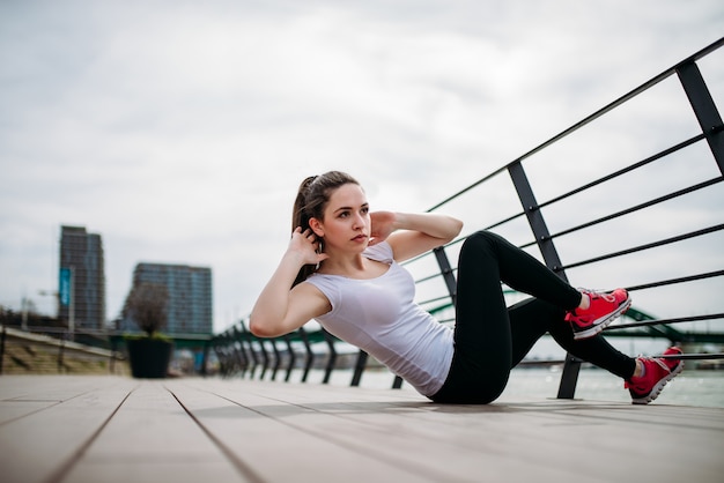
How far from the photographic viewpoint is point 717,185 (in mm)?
2119

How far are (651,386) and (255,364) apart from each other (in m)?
9.41

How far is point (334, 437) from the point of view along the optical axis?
115 centimetres

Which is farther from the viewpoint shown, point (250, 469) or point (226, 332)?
point (226, 332)

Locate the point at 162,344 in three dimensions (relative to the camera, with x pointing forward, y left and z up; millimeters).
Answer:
(11773, 3927, -2038)

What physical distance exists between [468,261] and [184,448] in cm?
145

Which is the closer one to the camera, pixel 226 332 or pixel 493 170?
pixel 493 170

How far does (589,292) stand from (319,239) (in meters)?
1.09

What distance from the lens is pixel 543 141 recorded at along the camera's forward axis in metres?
3.04

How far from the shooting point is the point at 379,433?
3.98 ft

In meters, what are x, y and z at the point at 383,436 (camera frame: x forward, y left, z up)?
(1.17, -0.04, -0.38)

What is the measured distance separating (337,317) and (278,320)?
0.88ft

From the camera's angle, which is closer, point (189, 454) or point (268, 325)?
point (189, 454)

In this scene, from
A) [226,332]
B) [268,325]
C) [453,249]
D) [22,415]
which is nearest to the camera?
[22,415]

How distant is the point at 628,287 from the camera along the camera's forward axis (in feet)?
8.41

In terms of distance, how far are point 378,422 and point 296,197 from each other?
1.34m

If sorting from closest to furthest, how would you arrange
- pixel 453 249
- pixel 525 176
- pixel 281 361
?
pixel 525 176 → pixel 453 249 → pixel 281 361

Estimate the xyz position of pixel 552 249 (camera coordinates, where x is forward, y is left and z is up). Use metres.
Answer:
(3.04, -0.97, -0.04)

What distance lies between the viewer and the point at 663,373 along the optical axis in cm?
230

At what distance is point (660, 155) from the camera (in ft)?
7.89

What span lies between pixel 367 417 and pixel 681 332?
10.2 ft

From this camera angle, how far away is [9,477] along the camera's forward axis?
2.39ft

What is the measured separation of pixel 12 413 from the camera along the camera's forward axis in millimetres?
1739
